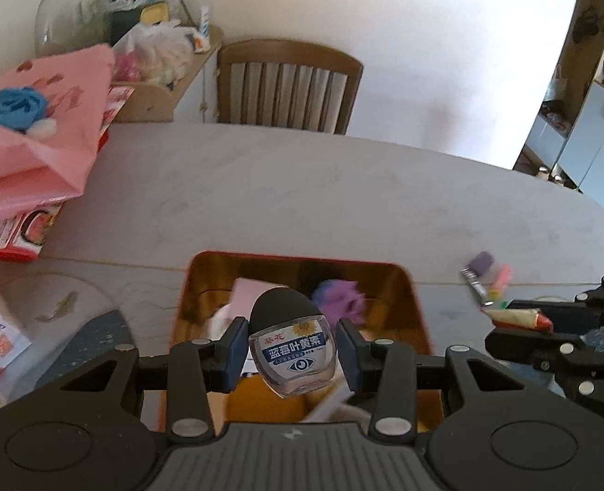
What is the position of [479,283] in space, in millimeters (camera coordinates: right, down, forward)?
(209, 45, 370)

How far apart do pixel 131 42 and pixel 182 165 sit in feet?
0.91

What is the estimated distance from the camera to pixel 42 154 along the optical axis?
0.20 m

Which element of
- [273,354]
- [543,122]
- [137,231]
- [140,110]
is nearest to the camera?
[273,354]

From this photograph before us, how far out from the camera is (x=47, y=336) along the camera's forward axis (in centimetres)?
24.9

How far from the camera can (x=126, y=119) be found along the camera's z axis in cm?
52.2

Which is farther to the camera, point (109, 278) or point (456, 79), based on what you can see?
point (456, 79)

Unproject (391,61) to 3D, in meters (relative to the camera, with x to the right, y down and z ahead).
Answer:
(0.312, -0.629, 1.046)

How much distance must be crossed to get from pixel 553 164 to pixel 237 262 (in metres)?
2.98

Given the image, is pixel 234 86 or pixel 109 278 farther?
pixel 234 86

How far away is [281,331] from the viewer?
0.15m

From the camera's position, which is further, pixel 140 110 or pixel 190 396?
pixel 140 110

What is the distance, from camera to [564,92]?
2239mm

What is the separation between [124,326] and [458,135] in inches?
53.50

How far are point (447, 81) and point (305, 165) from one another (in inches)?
36.93

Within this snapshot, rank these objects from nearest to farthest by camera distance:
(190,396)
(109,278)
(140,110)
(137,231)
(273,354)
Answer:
1. (190,396)
2. (273,354)
3. (109,278)
4. (137,231)
5. (140,110)

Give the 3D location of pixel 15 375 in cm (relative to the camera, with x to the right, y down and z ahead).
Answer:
(-25.4, 11.7, 21.3)

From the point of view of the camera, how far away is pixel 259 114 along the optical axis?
1.10 metres

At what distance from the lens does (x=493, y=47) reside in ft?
3.21

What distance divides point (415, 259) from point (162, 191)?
0.32 m

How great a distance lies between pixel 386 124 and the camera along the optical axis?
1.22m

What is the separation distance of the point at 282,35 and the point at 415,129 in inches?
23.88

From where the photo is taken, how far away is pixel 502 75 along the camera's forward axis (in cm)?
105.8
